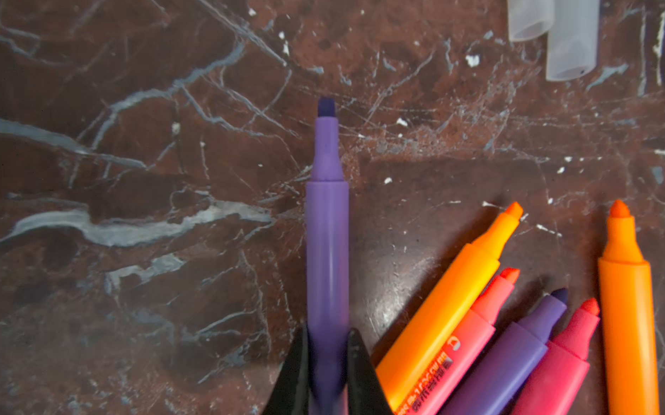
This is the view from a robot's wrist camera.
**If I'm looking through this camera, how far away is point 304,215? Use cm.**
11.0 cm

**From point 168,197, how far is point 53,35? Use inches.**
3.1 in

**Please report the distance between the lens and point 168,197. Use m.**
0.106 m

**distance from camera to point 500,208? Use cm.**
11.6 cm

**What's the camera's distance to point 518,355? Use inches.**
4.3 in

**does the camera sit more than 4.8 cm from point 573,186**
yes

